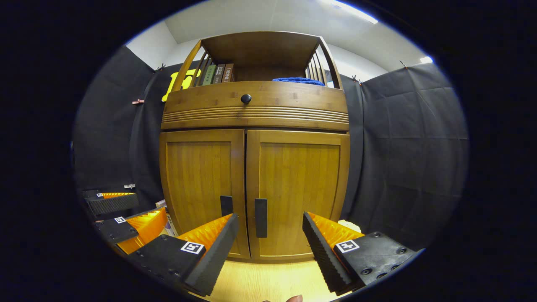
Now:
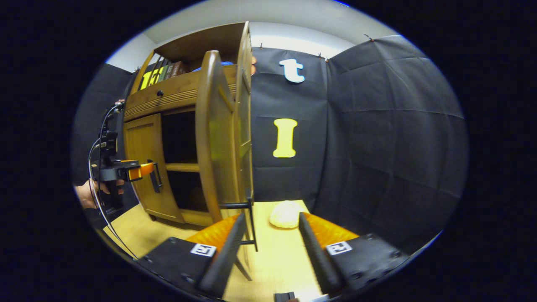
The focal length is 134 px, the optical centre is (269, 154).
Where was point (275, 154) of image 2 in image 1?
hidden
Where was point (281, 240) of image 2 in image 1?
hidden
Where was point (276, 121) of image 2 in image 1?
hidden
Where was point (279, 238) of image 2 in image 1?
hidden
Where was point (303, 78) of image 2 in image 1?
hidden
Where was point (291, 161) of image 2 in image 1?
hidden
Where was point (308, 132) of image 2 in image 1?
hidden
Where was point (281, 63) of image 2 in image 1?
hidden
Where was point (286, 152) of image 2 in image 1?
hidden
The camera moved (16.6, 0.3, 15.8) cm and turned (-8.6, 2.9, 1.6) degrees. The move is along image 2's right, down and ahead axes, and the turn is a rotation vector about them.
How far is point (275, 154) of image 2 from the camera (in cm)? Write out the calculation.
Same point in image 1: hidden, so can't triangulate
Depth ~ 98.5 cm
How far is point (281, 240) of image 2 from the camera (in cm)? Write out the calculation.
Same point in image 1: hidden, so can't triangulate
Depth ~ 48.6 cm
